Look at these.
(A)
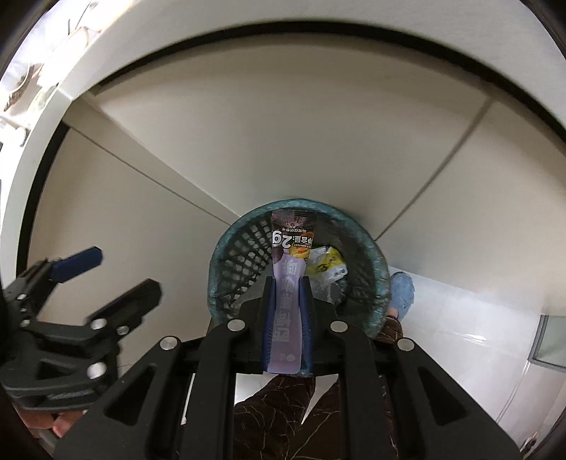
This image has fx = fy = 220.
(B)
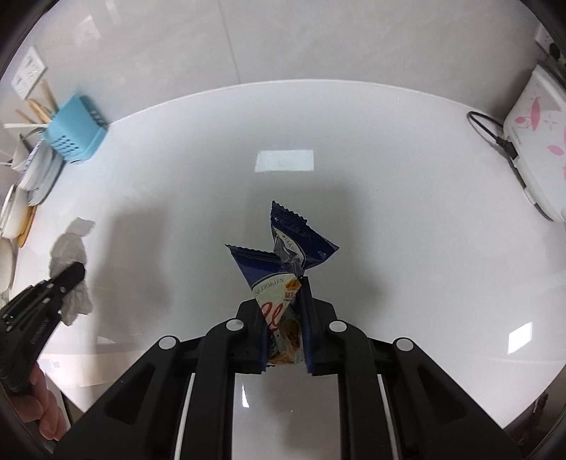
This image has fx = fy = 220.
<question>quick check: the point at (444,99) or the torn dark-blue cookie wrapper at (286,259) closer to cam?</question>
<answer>The torn dark-blue cookie wrapper at (286,259).</answer>
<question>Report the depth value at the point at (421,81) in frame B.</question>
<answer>24.7cm.</answer>
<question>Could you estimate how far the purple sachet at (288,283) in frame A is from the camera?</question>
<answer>11.9cm.</answer>
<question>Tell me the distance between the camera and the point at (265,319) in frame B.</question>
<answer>8.2cm.</answer>
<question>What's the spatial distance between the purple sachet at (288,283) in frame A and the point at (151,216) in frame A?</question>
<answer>40.2cm.</answer>
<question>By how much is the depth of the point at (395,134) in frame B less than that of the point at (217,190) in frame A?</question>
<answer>25.0cm.</answer>
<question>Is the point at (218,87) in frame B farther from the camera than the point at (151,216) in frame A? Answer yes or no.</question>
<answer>No.</answer>
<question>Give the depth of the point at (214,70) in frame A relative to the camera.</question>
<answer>11.2cm.</answer>
